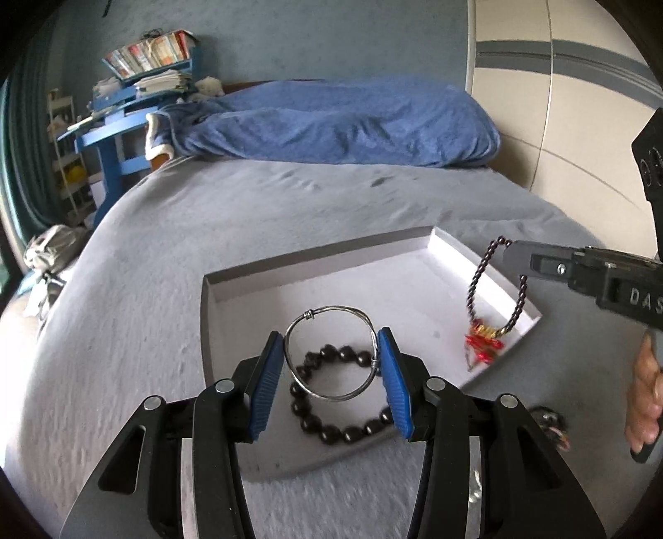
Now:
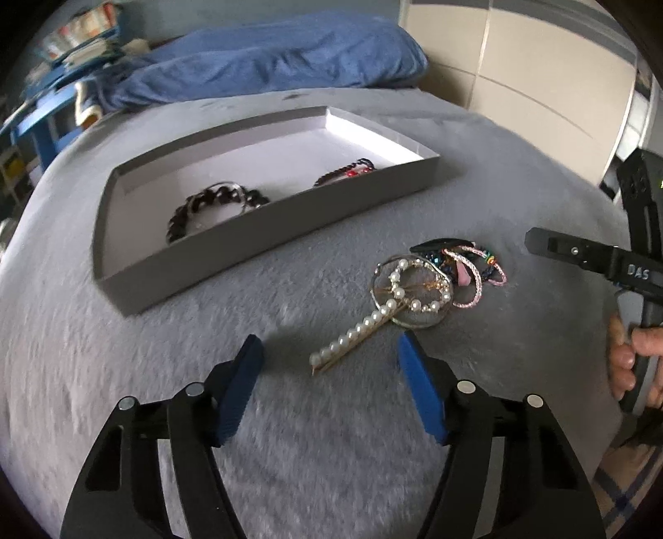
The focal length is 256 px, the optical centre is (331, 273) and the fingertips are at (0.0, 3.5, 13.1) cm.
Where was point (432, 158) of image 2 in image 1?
[537, 321]
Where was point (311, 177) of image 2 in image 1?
[427, 329]
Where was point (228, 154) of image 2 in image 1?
[331, 277]
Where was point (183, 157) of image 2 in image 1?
[283, 274]
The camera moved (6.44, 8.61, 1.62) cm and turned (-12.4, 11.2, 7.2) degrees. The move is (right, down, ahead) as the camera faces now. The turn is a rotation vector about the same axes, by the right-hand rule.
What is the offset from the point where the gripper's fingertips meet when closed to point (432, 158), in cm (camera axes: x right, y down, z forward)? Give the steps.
Same point in image 1: (537, 321)
Lens distortion: too large to triangulate
Estimated depth ≈ 20.5 cm
Right of the camera ≈ 9.3 cm
Down from the camera ≈ -10.6 cm
Offset = (right, down, depth) - fingertips = (9.3, -10.6, 20.5) - (0.0, 3.5, 13.1) = (9.3, -14.1, 7.4) cm
Would the fingertips close on that exact spot? no
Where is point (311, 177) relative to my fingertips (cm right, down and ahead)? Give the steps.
Same point in image 1: (427, 329)
Lens distortion: too large to triangulate
Estimated depth ≈ 22.7 cm
Right of the camera ≈ -1.9 cm
Down from the camera ≈ -9.0 cm
Offset = (right, down, depth) - fingertips = (-1.9, -9.0, 22.7) - (0.0, 3.5, 13.1) = (-1.9, -12.5, 9.6) cm
Would the fingertips close on that exact spot? no
